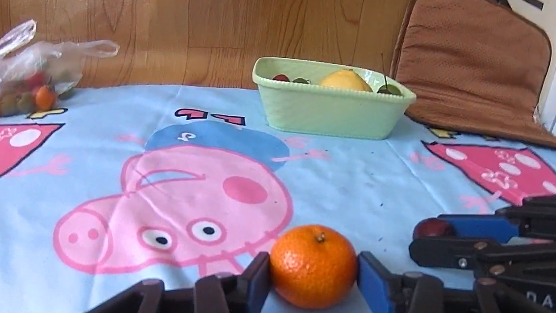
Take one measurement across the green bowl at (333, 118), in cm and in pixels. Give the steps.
True size ≈ 15.1 cm
Opposite edges: (259, 92), (408, 106)
Apparent size = sqrt((408 - 259)^2 + (106 - 92)^2) = 150 px
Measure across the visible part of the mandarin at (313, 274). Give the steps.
True size ≈ 3.7 cm
Opposite edges: (313, 224), (313, 310)
Apparent size = 310 - 224 = 86 px
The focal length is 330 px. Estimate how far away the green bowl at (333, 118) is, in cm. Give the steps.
Depth = focal length * true size / apparent size = 330 * 15.1 / 150 = 33.2 cm
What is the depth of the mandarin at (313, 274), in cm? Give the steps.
Depth = focal length * true size / apparent size = 330 * 3.7 / 86 = 14.2 cm
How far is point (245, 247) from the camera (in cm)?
18.4
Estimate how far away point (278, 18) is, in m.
0.463
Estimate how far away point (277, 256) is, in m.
0.140
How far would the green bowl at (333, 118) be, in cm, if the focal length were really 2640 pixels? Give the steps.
Depth = focal length * true size / apparent size = 2640 * 15.1 / 150 = 265.8 cm
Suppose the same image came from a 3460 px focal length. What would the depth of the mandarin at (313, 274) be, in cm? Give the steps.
Depth = focal length * true size / apparent size = 3460 * 3.7 / 86 = 148.9 cm
